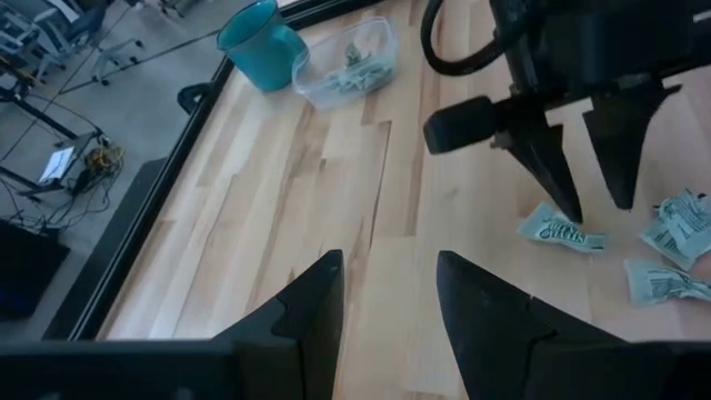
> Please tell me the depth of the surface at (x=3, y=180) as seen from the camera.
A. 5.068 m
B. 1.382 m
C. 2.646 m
C
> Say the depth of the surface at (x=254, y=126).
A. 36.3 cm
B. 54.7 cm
B
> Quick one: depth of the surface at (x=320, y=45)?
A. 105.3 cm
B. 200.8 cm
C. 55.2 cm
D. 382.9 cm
C
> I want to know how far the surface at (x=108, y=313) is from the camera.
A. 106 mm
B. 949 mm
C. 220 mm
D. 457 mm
D
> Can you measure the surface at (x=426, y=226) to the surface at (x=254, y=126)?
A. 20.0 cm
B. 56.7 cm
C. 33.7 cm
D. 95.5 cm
C
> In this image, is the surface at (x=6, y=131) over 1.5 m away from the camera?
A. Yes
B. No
A
